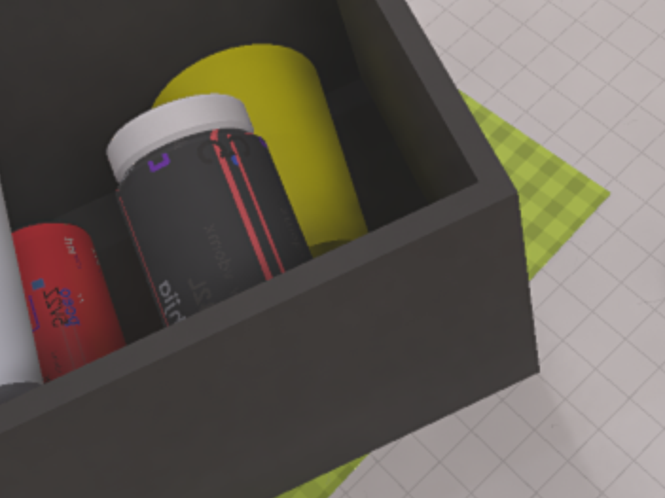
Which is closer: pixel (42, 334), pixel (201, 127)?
Pixel (201, 127).

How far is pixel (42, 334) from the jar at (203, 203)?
~132 mm.

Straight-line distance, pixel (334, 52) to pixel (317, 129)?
~80 mm.

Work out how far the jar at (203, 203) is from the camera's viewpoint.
~410 mm.

